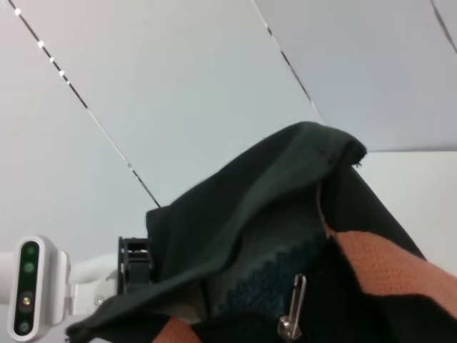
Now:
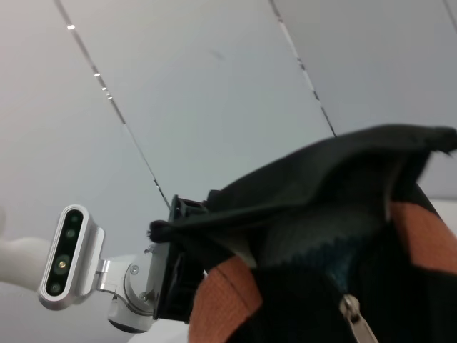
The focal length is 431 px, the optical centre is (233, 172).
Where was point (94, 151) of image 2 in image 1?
[60, 141]
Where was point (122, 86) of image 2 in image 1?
[80, 69]
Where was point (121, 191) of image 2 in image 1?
[94, 178]
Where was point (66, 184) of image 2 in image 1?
[35, 178]
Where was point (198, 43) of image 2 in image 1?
[155, 15]
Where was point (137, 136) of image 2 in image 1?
[103, 120]
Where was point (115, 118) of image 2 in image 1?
[77, 104]
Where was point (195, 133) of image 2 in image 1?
[163, 111]
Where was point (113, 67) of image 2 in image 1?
[68, 50]
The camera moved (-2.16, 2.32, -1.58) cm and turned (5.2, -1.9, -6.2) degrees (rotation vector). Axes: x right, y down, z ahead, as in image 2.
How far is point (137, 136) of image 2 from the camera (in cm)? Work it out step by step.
Same point in image 1: (103, 120)
Lens distortion: small
With the camera's turn undone = (103, 120) rotated by (-5.2, 1.9, 6.2) degrees = (124, 147)
Disparity in x = 124 - 137 = -13 px
Pixels from centre = 124 - 233 = -109 px
Depth = (focal length * move right - pixels from centre * move ahead) / disparity = (431 * (-2.16) - (-109) * (-1.58)) / (-13) = (-930.96 - 172.22) / (-13) = -1103.18 / (-13) = 84.9 cm
